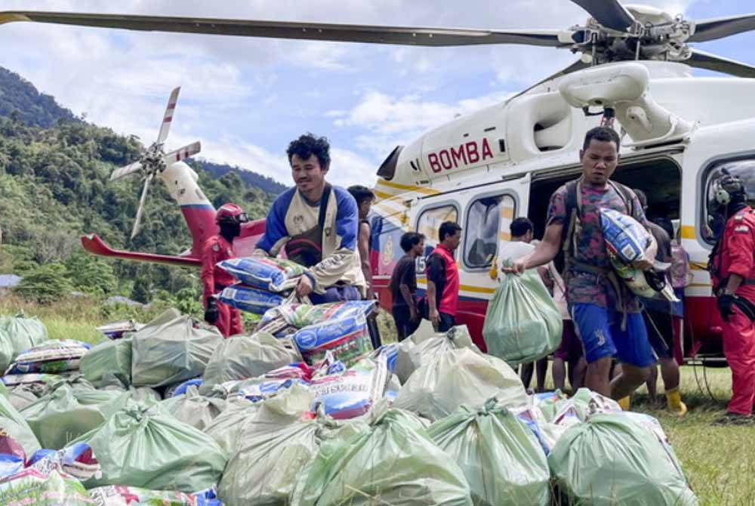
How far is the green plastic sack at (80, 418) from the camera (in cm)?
333.2
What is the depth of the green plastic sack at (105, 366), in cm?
484.0
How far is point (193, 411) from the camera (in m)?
3.498
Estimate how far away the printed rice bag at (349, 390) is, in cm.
342.4
